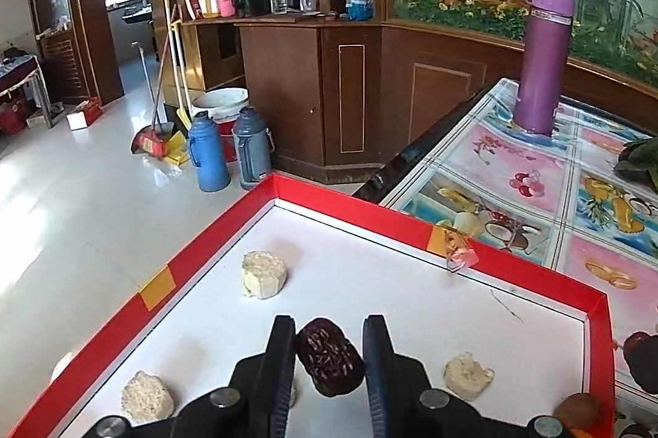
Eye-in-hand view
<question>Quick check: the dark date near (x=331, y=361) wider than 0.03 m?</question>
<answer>No</answer>
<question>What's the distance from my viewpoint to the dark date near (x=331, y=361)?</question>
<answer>Somewhere near 0.114 m.</answer>
